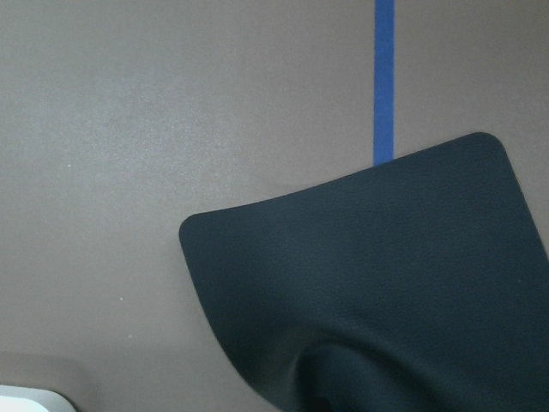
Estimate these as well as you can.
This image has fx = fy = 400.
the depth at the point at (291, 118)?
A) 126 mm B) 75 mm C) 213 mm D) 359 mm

C

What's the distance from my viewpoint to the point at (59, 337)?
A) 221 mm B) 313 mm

A

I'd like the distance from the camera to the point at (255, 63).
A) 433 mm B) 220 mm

B

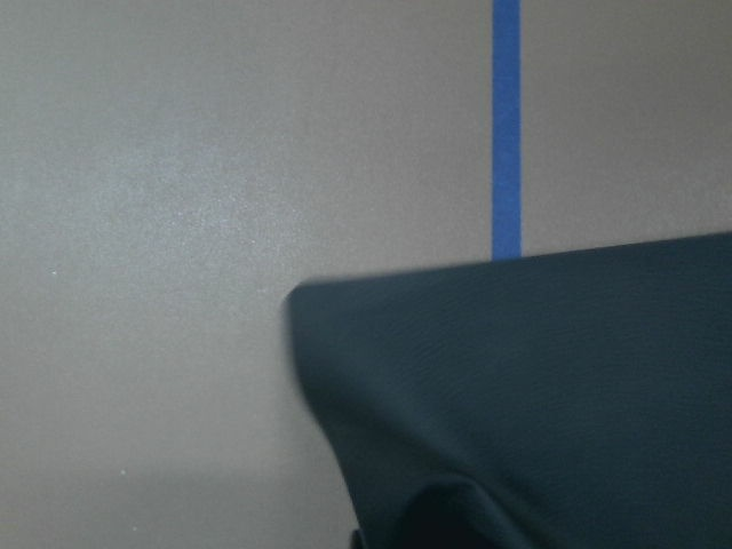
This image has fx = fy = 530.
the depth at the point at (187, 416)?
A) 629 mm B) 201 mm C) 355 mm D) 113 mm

B

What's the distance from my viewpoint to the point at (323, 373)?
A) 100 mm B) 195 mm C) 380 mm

B

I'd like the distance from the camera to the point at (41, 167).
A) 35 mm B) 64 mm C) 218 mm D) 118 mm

C

